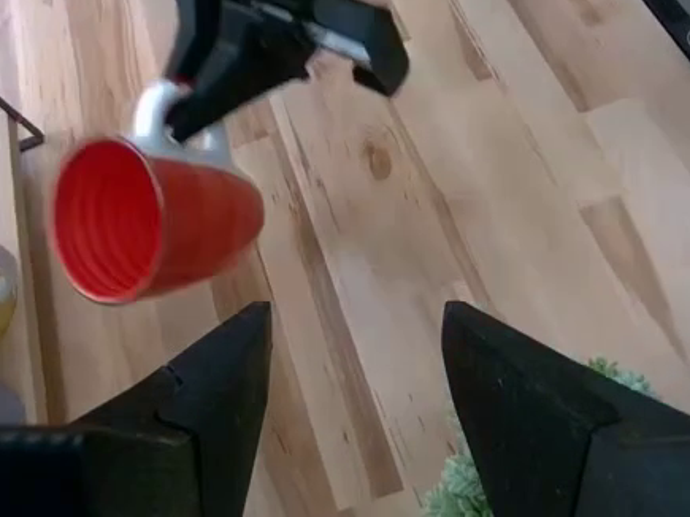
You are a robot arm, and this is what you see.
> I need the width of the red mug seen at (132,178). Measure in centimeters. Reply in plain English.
In reality, the red mug seen at (132,178) is 11.8 cm wide.
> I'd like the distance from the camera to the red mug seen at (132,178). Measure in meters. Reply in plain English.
The distance from the camera to the red mug seen at (132,178) is 0.277 m.
